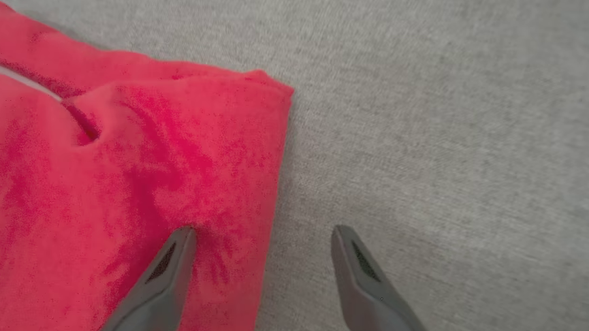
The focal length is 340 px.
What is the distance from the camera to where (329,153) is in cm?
13.9

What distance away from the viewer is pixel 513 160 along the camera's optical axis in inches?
5.19

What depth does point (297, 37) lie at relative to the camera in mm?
154

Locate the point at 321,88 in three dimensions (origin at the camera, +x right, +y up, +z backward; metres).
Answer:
(0.011, 0.033, -0.147)

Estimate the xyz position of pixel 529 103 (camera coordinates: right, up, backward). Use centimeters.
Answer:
(8.8, 2.3, -13.6)

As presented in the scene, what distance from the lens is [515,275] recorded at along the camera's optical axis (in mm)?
123

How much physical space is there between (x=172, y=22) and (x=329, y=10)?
77 millimetres

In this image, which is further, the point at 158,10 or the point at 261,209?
the point at 158,10

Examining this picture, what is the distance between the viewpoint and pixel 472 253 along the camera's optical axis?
0.412 feet

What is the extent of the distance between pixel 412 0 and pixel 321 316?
0.137 meters

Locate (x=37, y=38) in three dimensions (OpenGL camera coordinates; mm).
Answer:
(-117, 59, -140)

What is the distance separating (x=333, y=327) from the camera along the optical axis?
0.125 m

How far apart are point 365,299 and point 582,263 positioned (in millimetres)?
91

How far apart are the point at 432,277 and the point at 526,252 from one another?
3.3 cm

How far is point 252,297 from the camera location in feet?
0.392

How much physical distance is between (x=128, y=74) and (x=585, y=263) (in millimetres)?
183

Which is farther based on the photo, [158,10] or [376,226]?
[158,10]

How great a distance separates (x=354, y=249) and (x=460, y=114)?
7.5 centimetres

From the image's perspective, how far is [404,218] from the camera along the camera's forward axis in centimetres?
13.0

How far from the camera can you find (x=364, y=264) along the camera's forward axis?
0.304 feet

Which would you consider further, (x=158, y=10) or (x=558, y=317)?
(x=158, y=10)
